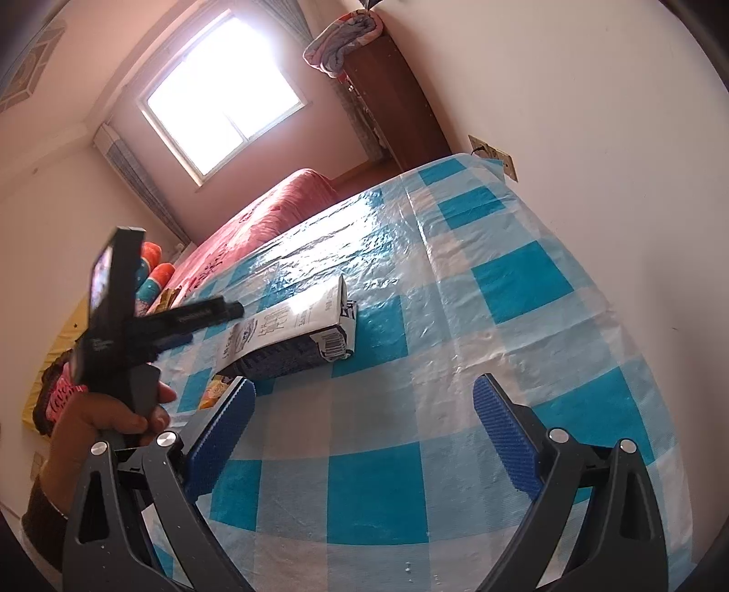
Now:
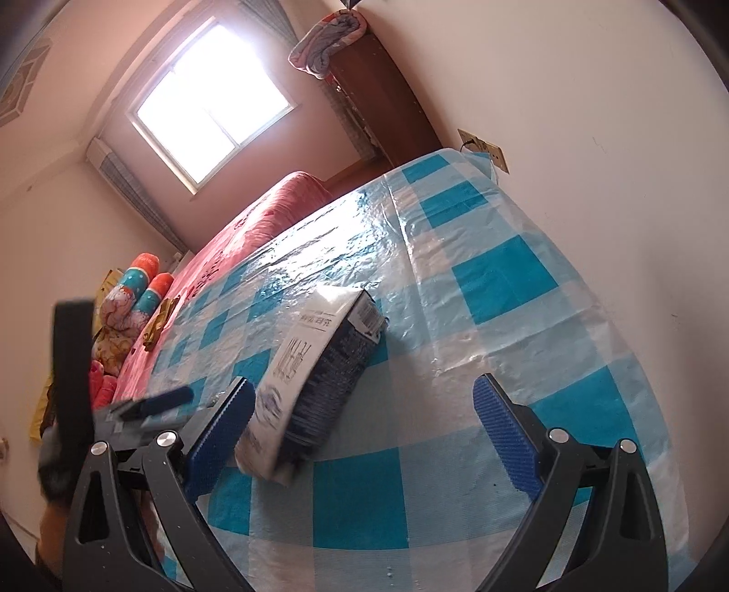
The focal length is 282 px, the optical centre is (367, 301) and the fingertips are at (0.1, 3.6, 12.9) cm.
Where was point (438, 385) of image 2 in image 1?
[460, 381]
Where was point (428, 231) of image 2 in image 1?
[446, 232]
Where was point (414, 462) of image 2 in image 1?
[436, 456]
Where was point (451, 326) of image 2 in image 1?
[472, 324]
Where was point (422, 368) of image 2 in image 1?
[443, 364]
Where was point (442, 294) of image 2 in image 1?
[462, 293]
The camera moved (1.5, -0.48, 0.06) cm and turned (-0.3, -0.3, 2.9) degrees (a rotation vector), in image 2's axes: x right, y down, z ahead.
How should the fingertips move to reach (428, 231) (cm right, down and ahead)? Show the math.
Match in image 1: (446, 232)
Lens distortion: too large to triangulate
Depth by eye ≈ 23.5 cm
Right of the camera ≈ 5.3 cm
Down from the camera ≈ -6.1 cm
From the fingertips = (right, down, depth) − fingertips = (5.3, -6.1, 23.5) − (0.1, 3.6, 12.9) = (5.2, -9.7, 10.6) cm
Between the fingers? no
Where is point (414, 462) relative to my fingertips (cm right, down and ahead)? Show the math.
Match in image 1: (436, 456)
Lens distortion: too large to triangulate
Depth by eye ≈ 12.1 cm
Right of the camera ≈ 2.3 cm
Down from the camera ≈ 7.9 cm
From the fingertips = (right, down, depth) − fingertips = (2.3, 7.9, 12.1) − (0.1, 3.6, 12.9) = (2.2, 4.3, -0.8) cm
Between the fingers? no
